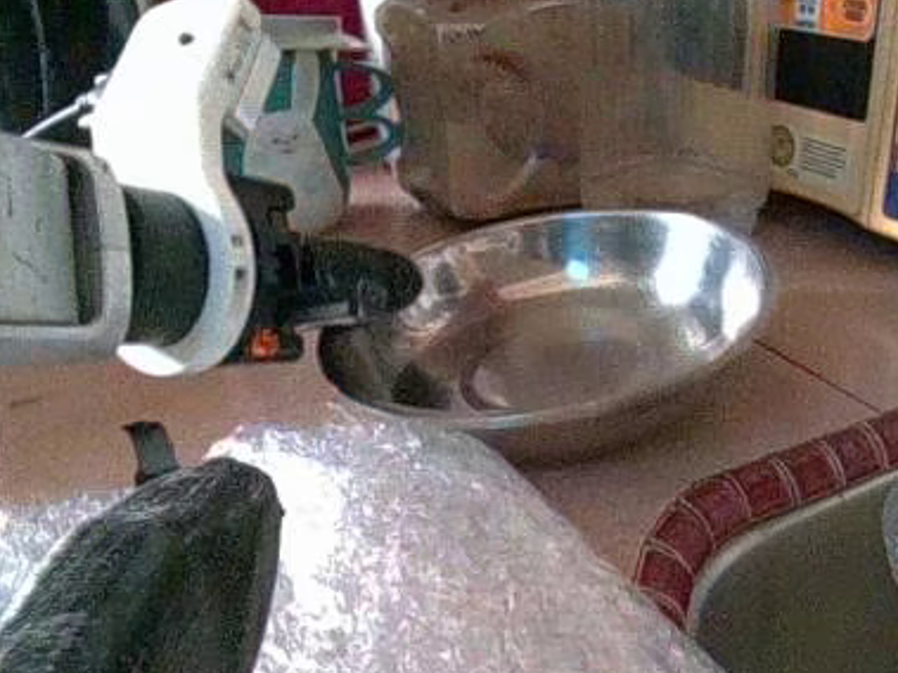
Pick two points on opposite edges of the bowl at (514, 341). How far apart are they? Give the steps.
True size ≈ 15.0 cm
Edge pixels: (323, 366), (768, 310)
Size in the image = sqrt((768 - 323)^2 + (366 - 310)^2) = 449 px
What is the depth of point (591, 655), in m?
0.214
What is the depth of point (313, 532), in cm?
26.5
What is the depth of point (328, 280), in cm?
31.5
